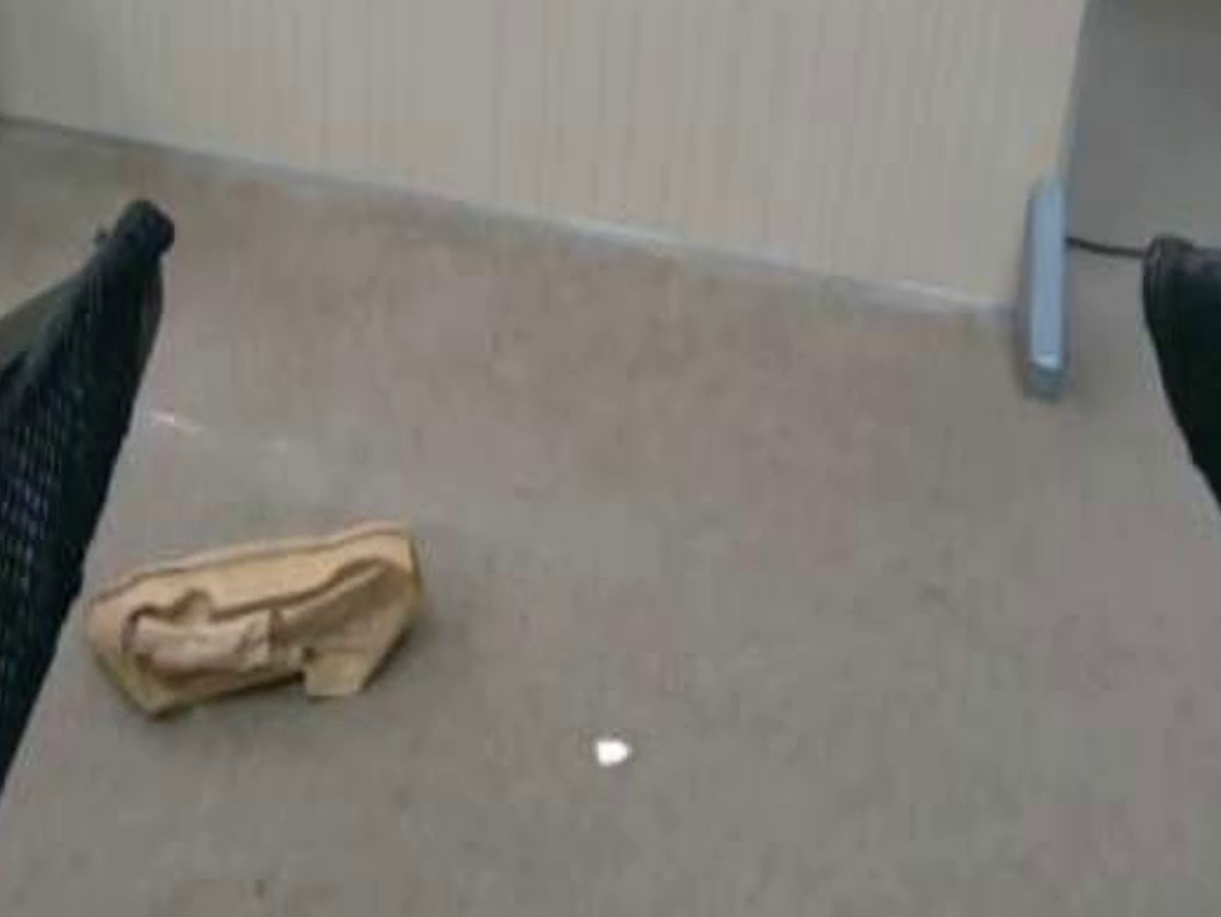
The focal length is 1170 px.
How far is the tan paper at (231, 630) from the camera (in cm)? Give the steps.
Actual size ≈ 18.3 cm
Edges: (97, 653), (420, 599)
Size in the image = √((420 - 97)² + (653 - 599)²) = 327 px
Distance from the camera = focal length · actual size / size in the image = 1170 · 18.3 / 327 = 65.5 cm
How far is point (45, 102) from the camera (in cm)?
129.6
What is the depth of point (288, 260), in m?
1.110
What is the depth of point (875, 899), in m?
0.602
